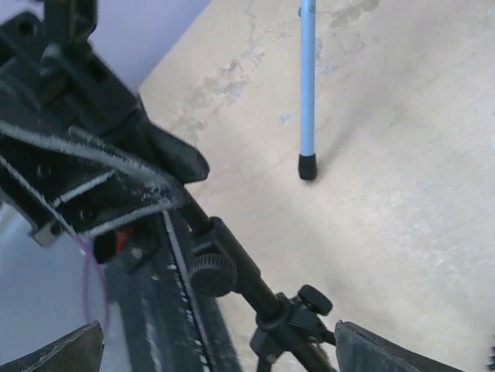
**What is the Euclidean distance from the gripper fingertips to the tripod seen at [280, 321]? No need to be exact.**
8 cm away.

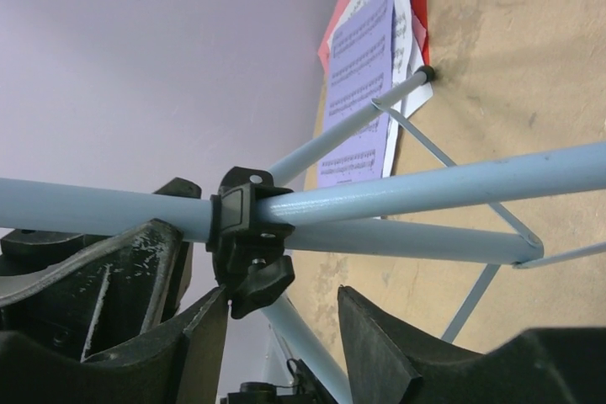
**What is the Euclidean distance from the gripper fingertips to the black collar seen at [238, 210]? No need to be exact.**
4 cm away.

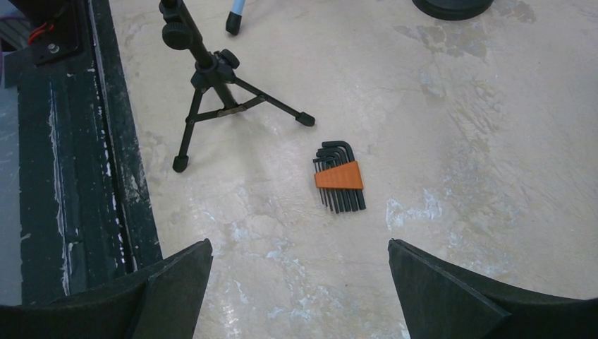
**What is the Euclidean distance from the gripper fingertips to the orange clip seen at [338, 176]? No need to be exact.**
18 cm away.

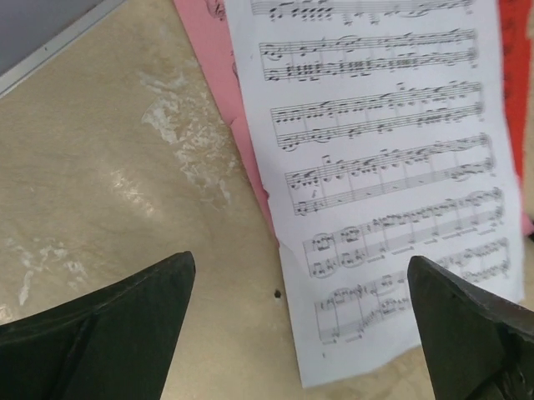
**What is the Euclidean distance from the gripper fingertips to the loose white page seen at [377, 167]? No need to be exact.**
13 cm away.

